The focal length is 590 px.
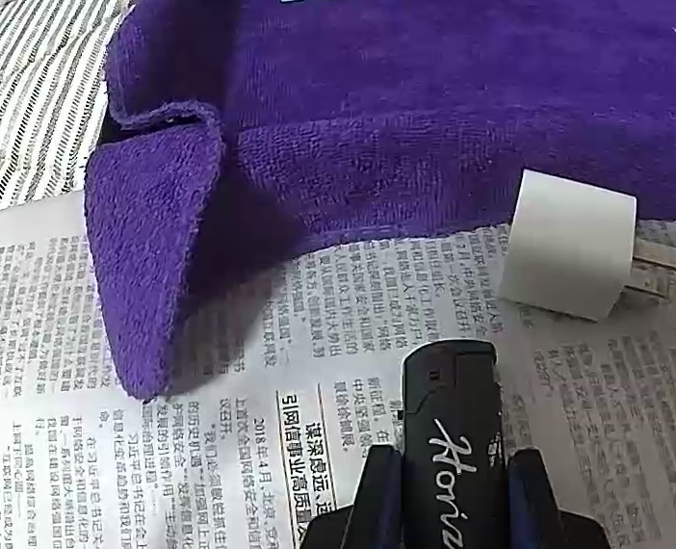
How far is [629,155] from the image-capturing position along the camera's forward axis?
0.429ft

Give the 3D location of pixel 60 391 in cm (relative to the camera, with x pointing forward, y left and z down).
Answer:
(14.4, 7.5, 2.9)

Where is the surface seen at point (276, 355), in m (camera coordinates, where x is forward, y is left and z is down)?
(0.143, 0.015, 0.020)

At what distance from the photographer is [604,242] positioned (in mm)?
120

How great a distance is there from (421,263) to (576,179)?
4.5 cm

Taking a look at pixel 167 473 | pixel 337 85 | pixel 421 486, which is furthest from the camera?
pixel 337 85

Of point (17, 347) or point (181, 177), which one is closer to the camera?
point (181, 177)

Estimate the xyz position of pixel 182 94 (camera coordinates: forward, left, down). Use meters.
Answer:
(0.173, 0.049, -0.055)

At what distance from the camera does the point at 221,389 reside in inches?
5.51

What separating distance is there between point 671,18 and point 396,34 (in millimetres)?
117

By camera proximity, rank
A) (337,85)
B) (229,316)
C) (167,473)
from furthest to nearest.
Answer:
(337,85) > (229,316) > (167,473)

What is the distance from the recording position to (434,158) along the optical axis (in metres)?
0.132

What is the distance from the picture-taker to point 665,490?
0.112 metres

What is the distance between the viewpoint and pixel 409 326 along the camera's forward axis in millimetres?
143

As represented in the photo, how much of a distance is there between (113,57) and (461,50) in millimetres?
116

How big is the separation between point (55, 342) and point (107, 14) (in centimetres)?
18.0

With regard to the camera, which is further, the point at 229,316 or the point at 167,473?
the point at 229,316

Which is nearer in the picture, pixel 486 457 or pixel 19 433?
pixel 486 457

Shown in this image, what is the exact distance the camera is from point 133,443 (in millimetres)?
134

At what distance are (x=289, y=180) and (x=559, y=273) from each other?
0.212ft

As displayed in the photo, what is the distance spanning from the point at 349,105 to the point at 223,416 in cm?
10.2

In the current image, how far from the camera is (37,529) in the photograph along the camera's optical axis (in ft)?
0.406

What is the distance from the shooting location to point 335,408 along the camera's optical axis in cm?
13.4
